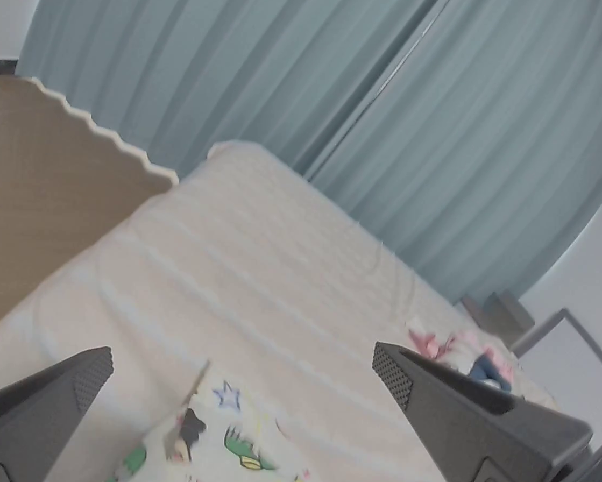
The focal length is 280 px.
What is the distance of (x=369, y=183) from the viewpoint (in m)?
1.304

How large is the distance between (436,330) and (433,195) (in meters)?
0.781

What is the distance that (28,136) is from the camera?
71.7 centimetres

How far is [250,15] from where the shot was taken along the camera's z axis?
0.916 m

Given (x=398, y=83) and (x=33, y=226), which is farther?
(x=398, y=83)

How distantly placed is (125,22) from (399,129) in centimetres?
135.2

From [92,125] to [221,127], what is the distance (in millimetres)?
734

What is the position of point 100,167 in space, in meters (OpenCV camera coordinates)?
(-0.822, -0.296, 0.932)

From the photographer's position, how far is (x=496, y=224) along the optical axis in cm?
145.7

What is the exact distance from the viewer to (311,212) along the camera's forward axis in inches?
31.71

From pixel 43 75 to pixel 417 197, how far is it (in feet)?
6.838

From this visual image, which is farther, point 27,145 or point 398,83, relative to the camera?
point 398,83

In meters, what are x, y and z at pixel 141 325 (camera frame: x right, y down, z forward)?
(-0.137, 0.079, 0.217)

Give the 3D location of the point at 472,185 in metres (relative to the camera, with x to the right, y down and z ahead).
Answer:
(0.887, -0.259, 1.337)

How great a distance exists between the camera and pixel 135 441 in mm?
147

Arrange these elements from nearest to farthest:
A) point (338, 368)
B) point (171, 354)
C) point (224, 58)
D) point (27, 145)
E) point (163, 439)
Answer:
point (163, 439)
point (171, 354)
point (338, 368)
point (27, 145)
point (224, 58)

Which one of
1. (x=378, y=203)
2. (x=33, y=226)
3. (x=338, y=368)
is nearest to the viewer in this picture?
(x=338, y=368)

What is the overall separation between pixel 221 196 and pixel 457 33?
1.261 metres

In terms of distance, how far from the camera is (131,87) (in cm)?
103.0

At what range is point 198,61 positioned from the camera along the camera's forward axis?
1.000 m

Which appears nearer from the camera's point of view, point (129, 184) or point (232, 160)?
point (232, 160)

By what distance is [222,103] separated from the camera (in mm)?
1101

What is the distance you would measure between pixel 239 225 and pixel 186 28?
1.056 m
